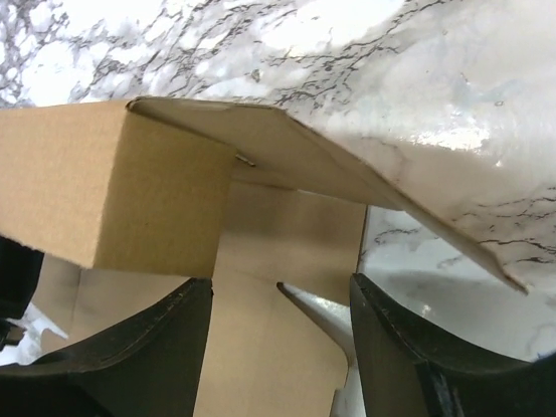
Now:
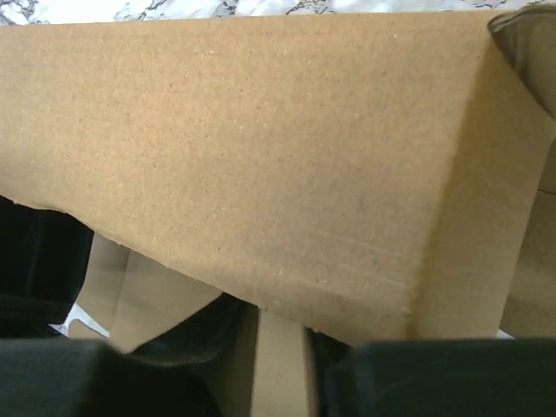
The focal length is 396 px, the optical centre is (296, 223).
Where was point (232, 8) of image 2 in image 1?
[140, 79]
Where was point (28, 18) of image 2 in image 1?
[17, 98]
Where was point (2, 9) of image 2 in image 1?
[0, 93]
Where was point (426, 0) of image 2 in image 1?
[244, 64]
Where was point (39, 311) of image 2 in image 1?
[0, 308]
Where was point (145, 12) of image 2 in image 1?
[89, 87]
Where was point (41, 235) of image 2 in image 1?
[6, 252]
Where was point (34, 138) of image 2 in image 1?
out of view
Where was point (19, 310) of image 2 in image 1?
out of view
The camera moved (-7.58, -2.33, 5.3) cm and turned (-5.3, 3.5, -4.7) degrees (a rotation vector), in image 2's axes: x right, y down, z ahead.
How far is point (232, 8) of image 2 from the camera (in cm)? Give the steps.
Match in image 1: (140, 79)
Lens distortion: small
Corrected for the turn = (140, 79) rotated by (5.3, -3.5, 4.7) degrees = (119, 17)
Shift in x = 119 - 232 = -113 px
Pixels from centre = 119 - 296 = -177 px
Depth = (focal length * move right - pixels from centre * move ahead) / shift = (396 * (-7.58) - (-177) * 5.3) / (-113) = (-3001.68 - (-938.1)) / (-113) = -2063.58 / (-113) = 18.3 cm
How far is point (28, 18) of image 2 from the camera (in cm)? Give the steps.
Match in image 1: (17, 98)
Lens distortion: small
Corrected for the turn = (17, 98) rotated by (5.3, -3.5, 4.7) degrees = (-19, 23)
Shift in x = -19 - 28 = -47 px
Pixels from centre = -19 - 296 = -315 px
Depth = (focal length * move right - pixels from centre * move ahead) / shift = (396 * (-7.58) - (-315) * 5.3) / (-47) = (-3001.68 - (-1669.5)) / (-47) = -1332.18 / (-47) = 28.3 cm
